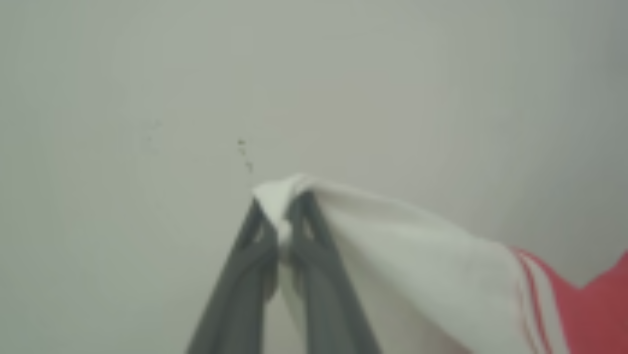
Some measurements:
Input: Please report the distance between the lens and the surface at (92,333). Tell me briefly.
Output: 35.6 cm from the camera.
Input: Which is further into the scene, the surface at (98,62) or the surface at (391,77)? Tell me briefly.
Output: My answer is the surface at (391,77).
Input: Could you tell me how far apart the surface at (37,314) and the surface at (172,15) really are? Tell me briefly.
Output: 34.5 cm
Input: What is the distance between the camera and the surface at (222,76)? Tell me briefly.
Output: It's 37.0 cm away.
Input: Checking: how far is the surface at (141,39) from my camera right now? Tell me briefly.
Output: Around 35.4 cm.
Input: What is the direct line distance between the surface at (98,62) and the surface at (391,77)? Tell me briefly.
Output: About 33.3 cm.
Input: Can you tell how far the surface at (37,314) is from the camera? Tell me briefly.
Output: About 33.9 cm from the camera.
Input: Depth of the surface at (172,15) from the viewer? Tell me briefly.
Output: It's 35.4 cm away.
